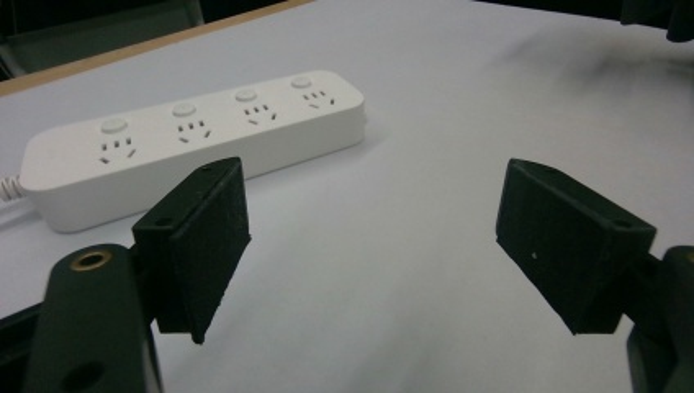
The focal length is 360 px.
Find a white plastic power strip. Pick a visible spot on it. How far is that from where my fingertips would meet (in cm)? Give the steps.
Where the fingertips would meet: at (362, 181), depth ≈ 10.8 cm
White plastic power strip: at (105, 164), depth ≈ 19.2 cm
Ahead = object depth - fingertip depth = 19.2 - 10.8 = 8.4 cm
Right of the fingertips ≈ -13.6 cm
Down from the fingertips ≈ -1.3 cm
Straight-line distance = sqrt(ahead^2 + right^2 + down^2) = sqrt(8.4^2 + (-13.6)^2 + (-1.3)^2) = 16.0 cm
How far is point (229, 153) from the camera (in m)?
0.214
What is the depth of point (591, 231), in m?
0.074
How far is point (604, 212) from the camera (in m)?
0.076
